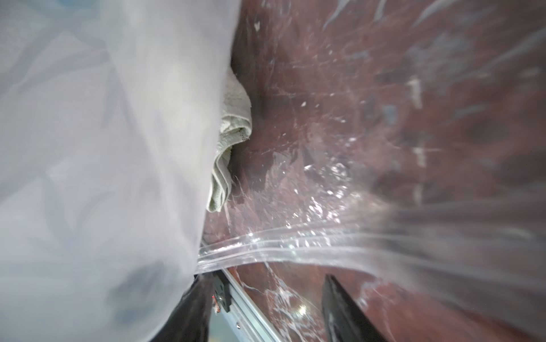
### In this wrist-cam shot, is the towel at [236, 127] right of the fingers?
no

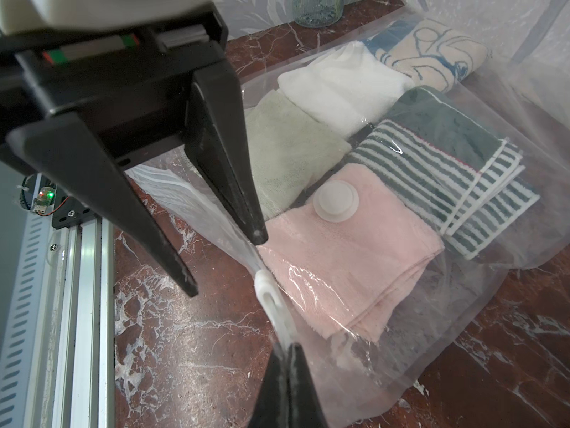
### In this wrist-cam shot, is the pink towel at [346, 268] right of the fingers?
yes

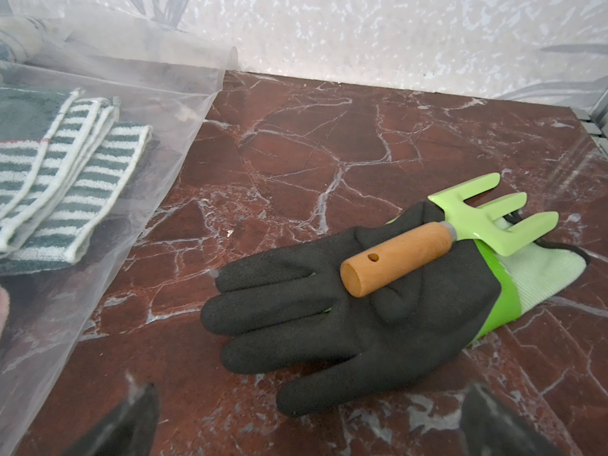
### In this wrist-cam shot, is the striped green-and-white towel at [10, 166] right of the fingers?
no

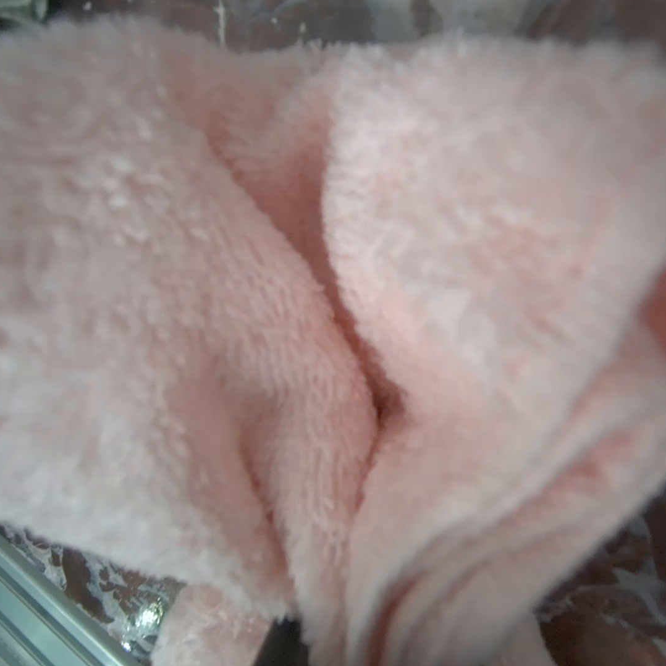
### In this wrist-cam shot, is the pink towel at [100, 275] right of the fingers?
no

